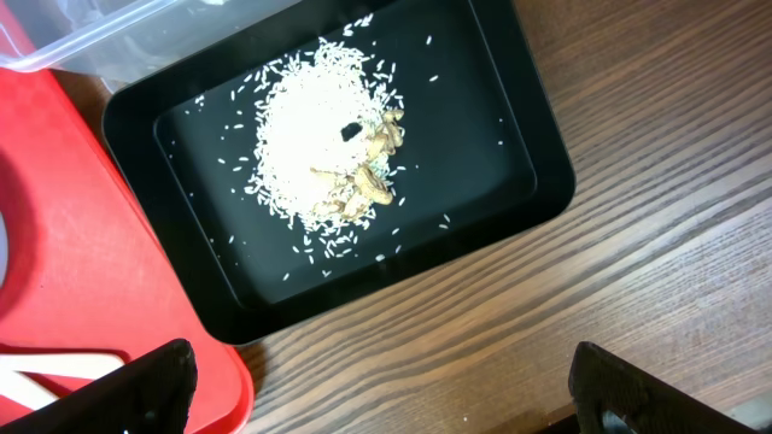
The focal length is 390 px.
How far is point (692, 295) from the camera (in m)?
0.300
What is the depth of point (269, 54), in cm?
27.3
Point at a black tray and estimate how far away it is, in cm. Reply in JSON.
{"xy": [499, 186], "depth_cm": 28.8}
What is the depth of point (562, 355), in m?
0.309
